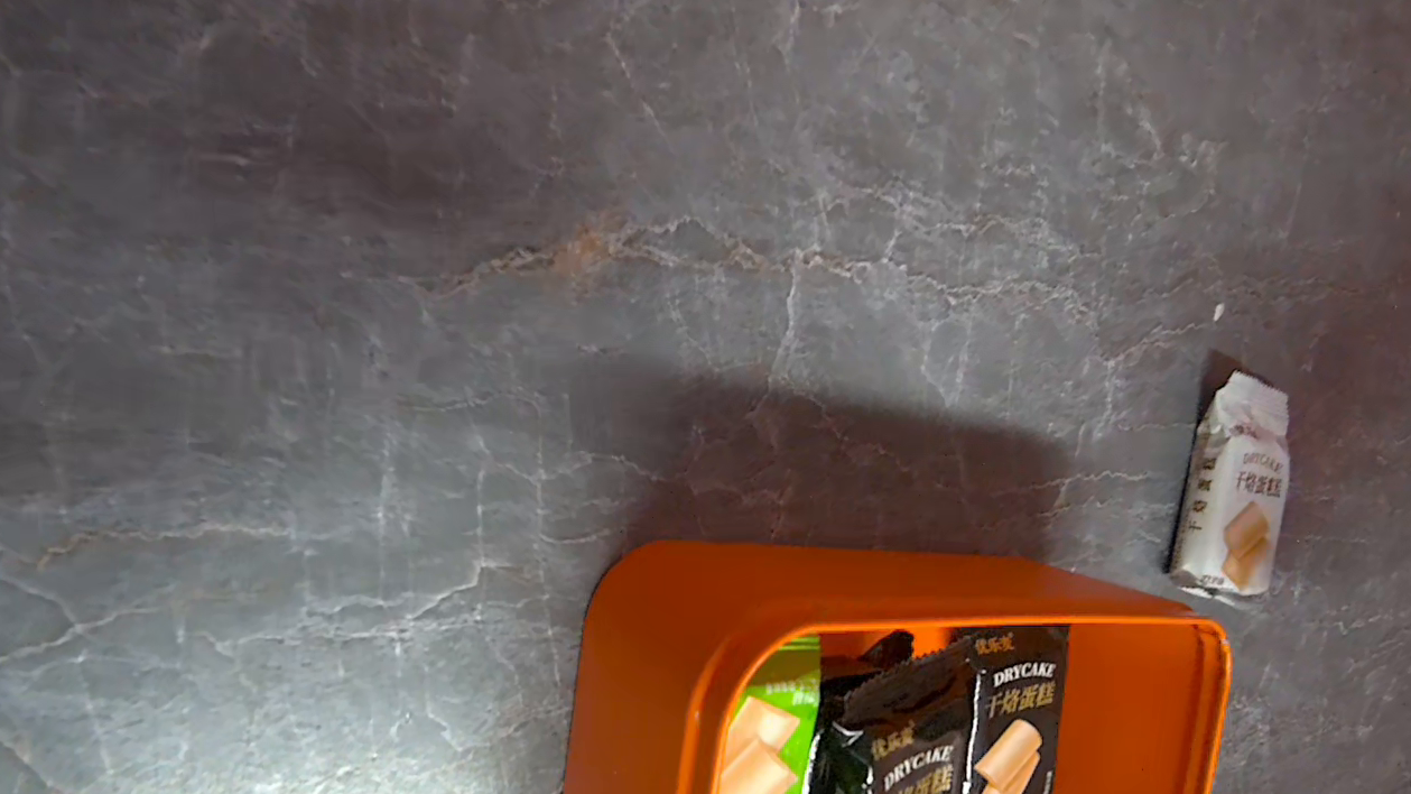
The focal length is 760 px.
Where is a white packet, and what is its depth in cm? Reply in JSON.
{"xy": [1242, 446], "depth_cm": 29.7}
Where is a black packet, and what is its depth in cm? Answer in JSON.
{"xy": [898, 737], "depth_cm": 19.2}
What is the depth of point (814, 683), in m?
0.185
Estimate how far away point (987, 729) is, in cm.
24.3
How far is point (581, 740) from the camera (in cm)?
18.6
